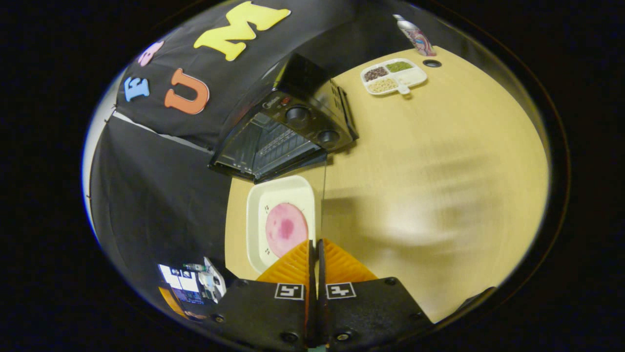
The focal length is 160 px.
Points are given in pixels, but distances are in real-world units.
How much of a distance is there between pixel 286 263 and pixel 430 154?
0.828 feet

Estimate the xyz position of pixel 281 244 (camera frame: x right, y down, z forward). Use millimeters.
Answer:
(-41, 92, 177)

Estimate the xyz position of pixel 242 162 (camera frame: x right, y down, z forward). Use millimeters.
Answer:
(-216, -59, 438)

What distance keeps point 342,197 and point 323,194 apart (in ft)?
0.156

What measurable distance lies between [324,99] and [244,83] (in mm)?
492

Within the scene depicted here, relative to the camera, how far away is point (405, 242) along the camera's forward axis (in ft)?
0.611

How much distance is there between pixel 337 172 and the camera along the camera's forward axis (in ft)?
1.041

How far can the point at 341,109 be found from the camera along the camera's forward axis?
279 millimetres

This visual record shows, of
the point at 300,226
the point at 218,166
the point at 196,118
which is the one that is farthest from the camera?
the point at 196,118

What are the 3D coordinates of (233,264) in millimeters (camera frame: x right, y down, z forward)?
(-361, 431, 537)

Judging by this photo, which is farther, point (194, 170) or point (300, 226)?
point (194, 170)

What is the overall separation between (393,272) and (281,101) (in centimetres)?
32.6

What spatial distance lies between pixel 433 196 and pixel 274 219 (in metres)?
0.230

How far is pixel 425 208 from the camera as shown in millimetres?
182

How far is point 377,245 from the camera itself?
0.705 feet

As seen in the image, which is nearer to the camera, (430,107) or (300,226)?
(300,226)

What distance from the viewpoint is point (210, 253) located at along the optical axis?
91.8 cm

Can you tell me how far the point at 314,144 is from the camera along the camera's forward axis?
324 mm

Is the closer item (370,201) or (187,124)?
(370,201)

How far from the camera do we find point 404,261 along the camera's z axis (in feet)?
0.573

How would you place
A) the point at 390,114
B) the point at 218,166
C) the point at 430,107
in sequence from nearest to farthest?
the point at 430,107
the point at 390,114
the point at 218,166

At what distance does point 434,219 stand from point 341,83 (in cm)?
48.5

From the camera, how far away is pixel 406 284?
0.153 m
